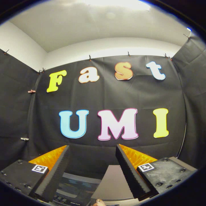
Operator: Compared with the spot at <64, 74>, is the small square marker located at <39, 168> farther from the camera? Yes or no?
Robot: No
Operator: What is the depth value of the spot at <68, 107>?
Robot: 91.5 centimetres
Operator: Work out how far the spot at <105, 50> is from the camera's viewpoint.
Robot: 160.6 centimetres
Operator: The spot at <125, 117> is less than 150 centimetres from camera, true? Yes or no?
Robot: Yes
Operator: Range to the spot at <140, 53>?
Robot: 107.6 centimetres
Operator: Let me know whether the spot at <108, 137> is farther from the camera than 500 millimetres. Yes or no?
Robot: Yes
